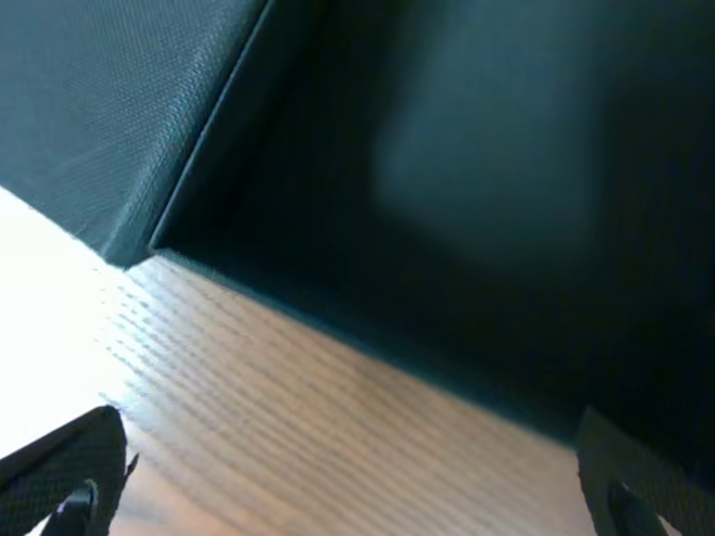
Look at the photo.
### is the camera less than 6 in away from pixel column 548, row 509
nope

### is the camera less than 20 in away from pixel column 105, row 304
yep

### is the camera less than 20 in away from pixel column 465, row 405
yep

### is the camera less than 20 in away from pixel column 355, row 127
yep

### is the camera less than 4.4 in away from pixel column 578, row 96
nope

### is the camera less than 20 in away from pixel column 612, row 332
yep

